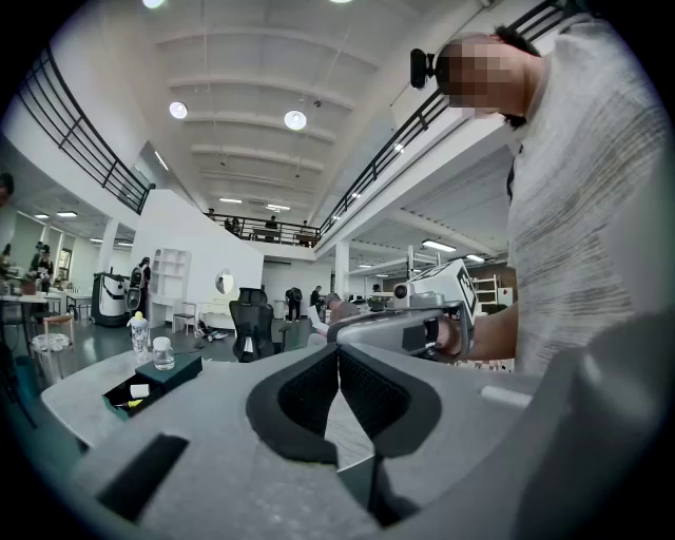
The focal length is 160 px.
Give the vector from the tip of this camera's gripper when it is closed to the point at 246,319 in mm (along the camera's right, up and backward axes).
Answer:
(-965, -519, -1370)

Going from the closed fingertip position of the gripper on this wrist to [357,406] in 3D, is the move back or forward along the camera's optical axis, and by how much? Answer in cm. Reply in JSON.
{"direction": "back", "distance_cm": 2.8}

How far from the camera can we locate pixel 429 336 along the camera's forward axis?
12.3 cm

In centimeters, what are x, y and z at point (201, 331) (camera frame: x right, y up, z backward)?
(-286.4, -142.3, -259.7)

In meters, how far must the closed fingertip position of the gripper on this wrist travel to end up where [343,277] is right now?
3.469

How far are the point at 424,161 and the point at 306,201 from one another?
543.2 cm

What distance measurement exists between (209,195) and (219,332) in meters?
6.142

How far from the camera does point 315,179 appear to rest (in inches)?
227.73

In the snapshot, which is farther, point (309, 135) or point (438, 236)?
point (309, 135)

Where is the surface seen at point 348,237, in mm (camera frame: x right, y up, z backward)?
(243, 610, -3592)

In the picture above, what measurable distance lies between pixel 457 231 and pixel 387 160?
2389 millimetres

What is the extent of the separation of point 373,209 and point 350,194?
5.152 feet

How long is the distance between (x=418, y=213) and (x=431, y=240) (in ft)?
2.591

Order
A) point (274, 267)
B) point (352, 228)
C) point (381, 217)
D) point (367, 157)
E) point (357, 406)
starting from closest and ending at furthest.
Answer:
point (357, 406) → point (381, 217) → point (352, 228) → point (367, 157) → point (274, 267)

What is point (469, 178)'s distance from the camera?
1.661 metres

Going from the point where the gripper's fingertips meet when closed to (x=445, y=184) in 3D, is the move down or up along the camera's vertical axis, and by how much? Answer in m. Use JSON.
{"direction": "up", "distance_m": 1.204}

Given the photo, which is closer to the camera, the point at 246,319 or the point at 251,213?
the point at 246,319

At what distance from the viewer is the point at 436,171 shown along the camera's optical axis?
4.433ft

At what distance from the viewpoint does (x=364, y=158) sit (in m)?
3.680

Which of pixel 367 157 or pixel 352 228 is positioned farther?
pixel 367 157

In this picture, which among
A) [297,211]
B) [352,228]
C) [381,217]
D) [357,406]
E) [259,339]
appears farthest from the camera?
[297,211]

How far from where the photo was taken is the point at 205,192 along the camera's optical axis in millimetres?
5389

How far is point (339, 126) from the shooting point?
3.687 meters

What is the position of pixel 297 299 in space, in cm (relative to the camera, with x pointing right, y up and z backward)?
(-148.1, -128.5, -571.3)

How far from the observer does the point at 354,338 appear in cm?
9.9

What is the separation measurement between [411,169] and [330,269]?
4.696 metres

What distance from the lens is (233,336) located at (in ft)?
9.711
